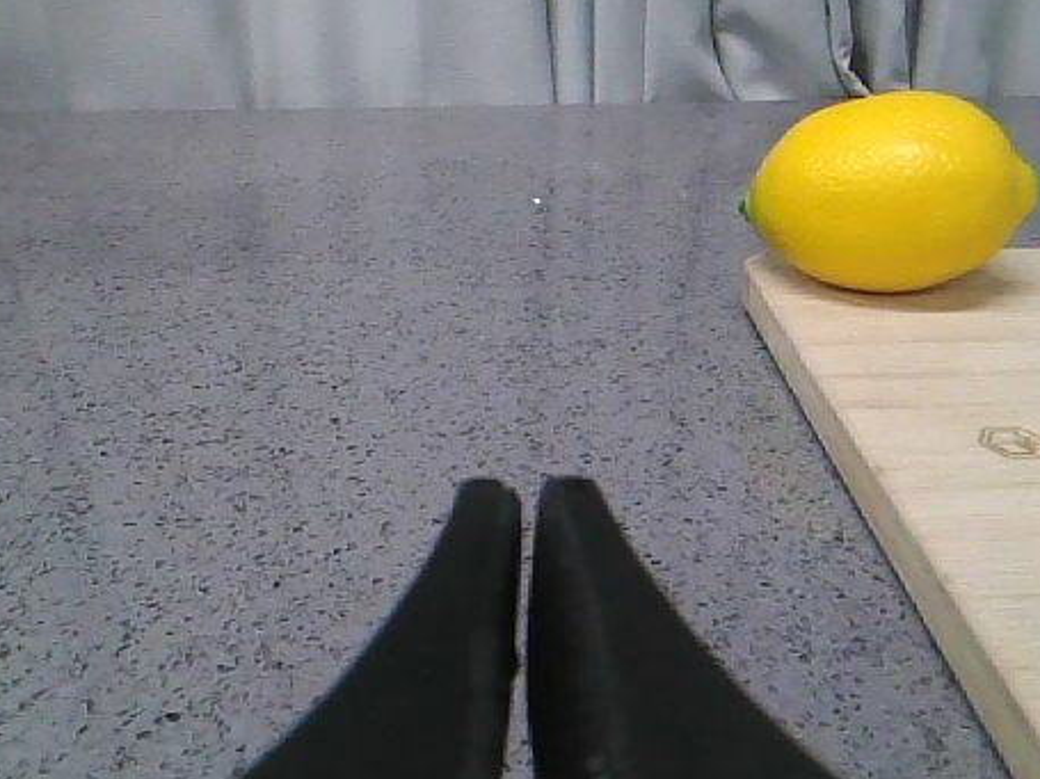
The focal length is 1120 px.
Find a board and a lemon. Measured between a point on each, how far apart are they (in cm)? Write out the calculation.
Board: pixel (1038, 423), depth ≈ 30.3 cm
Lemon: pixel (890, 193), depth ≈ 35.1 cm
Difference in the image plane ≈ 6.8 cm
Depth difference = 35.1 - 30.3 = 4.8 cm
Total distance = sqrt(difference in the image plane^2 + depth difference^2) = sqrt(6.8^2 + 4.8^2) = 8.3 cm
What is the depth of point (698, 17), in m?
0.71
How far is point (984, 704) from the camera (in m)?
0.22
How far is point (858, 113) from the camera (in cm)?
37.2
